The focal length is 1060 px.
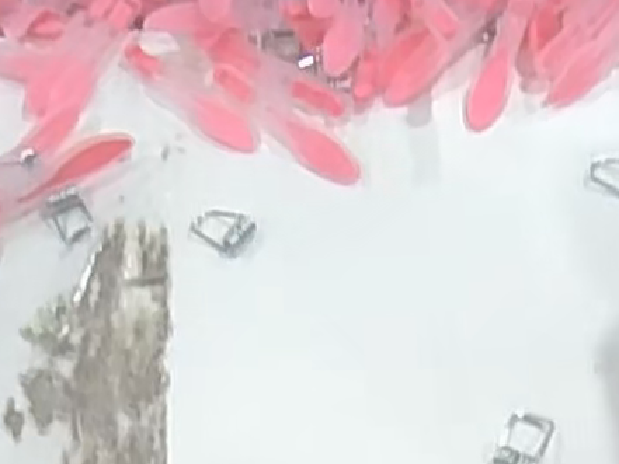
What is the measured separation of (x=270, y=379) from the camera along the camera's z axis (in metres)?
0.352

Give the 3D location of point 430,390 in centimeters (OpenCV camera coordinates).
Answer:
(4.0, 5.2, 34.6)

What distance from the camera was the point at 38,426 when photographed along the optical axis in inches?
13.48

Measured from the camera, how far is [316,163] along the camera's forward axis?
1.355ft

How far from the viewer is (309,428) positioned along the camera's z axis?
33.9cm

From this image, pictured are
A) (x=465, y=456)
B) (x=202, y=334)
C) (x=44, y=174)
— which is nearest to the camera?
(x=465, y=456)

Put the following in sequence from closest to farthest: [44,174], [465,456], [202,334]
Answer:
[465,456], [202,334], [44,174]

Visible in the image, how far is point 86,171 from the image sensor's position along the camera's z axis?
41.0 centimetres

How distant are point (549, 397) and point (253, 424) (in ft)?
0.317

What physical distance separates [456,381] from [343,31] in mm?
166

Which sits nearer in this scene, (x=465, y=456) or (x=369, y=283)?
(x=465, y=456)

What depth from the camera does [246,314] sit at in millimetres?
370

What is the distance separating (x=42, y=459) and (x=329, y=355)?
10.1cm

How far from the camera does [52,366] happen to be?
358mm

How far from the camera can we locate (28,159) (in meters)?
0.409

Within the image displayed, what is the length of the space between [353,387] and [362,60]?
0.152m

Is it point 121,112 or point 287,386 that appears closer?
point 287,386

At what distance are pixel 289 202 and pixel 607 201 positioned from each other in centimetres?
11.7

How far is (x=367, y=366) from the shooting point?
35.4 cm

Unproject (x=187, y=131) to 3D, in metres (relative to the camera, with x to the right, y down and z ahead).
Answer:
(-0.049, -0.040, 0.426)

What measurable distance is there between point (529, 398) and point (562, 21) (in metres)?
0.172

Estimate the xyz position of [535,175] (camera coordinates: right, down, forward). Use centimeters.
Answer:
(8.5, -2.1, 40.9)

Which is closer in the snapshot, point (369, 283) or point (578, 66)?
point (369, 283)
